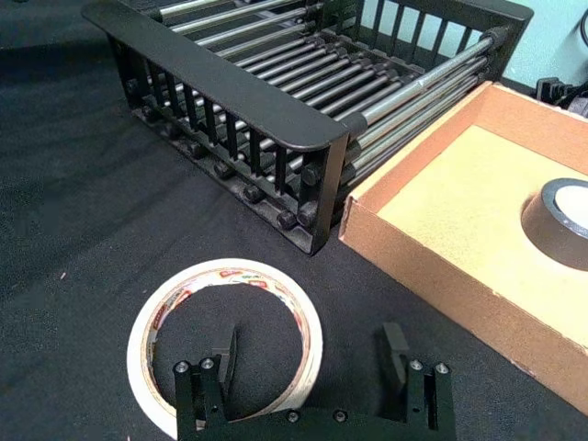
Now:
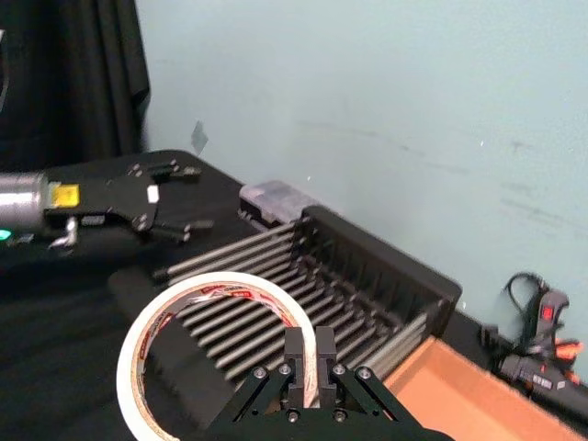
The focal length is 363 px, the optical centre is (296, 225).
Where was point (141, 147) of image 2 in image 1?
out of view
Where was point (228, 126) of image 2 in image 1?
out of view
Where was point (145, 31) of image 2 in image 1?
out of view
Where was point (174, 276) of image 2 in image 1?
[166, 22]
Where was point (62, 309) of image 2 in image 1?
[38, 95]
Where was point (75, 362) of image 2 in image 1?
[68, 138]
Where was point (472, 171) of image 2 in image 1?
out of view
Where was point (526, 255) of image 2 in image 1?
out of view
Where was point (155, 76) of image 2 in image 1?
out of view
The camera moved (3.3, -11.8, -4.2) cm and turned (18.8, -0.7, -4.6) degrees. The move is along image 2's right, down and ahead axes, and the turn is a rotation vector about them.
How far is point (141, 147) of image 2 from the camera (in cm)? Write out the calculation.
Match in image 1: out of view, so can't triangulate
Depth ≈ 110.1 cm
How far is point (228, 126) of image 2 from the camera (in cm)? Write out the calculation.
Match in image 1: out of view, so can't triangulate
Depth ≈ 73.3 cm
